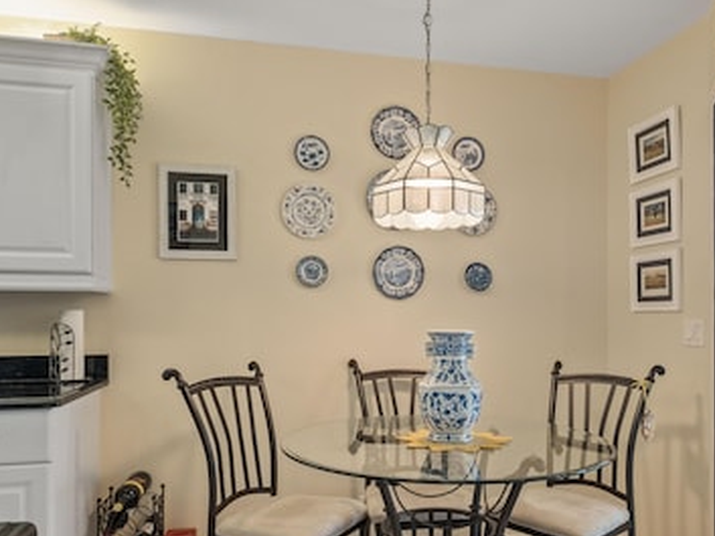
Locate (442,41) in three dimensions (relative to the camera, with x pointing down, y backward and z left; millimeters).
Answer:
(-1063, -3040, -408)

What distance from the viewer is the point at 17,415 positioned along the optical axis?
215 centimetres

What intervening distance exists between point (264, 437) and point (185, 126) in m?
1.50

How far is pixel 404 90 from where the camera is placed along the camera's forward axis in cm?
321

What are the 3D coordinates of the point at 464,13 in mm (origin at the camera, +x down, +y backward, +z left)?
(-1091, -2776, -468)

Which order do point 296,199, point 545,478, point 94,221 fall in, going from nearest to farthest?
point 545,478, point 94,221, point 296,199

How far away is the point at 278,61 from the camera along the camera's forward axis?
3.11m

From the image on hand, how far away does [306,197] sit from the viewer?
3.07 metres

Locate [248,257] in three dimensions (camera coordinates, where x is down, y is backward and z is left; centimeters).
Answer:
(-4, -300, 51)

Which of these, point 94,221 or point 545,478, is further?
point 94,221

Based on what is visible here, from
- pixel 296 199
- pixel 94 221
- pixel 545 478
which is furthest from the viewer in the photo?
pixel 296 199

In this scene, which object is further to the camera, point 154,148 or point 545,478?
point 154,148

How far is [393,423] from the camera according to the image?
255 cm

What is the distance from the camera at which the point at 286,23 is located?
2.89 metres

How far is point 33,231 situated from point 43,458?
2.86 feet

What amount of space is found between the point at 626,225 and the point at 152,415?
2496 millimetres

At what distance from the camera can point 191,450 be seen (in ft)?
9.43

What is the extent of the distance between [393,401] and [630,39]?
2028 millimetres

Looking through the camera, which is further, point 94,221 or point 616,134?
point 616,134

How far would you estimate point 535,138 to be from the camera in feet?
10.9

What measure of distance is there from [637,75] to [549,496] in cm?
213

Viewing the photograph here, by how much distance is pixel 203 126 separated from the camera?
3016 mm

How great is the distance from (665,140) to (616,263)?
0.67 metres
